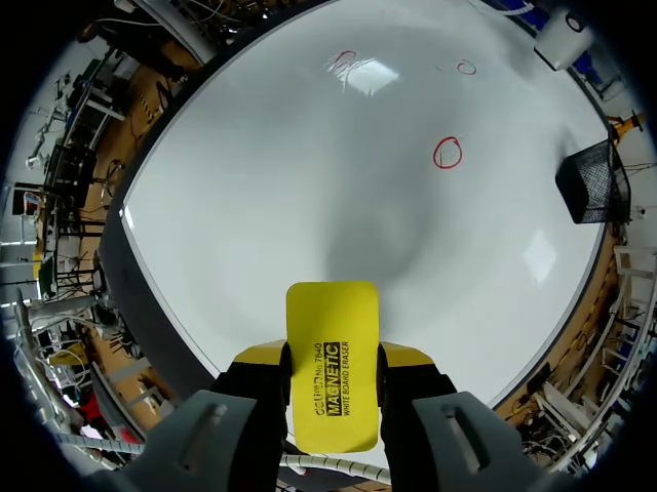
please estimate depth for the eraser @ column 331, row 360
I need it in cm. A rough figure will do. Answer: Looks like 9 cm.
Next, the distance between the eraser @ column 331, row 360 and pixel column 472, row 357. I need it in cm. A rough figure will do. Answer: Estimated: 17 cm.
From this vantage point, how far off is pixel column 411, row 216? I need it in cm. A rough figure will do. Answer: Its depth is about 17 cm.
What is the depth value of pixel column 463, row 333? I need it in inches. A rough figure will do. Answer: Roughly 7 in.
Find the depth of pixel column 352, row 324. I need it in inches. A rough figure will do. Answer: Looks like 4 in.
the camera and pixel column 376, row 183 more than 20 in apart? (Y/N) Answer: N.
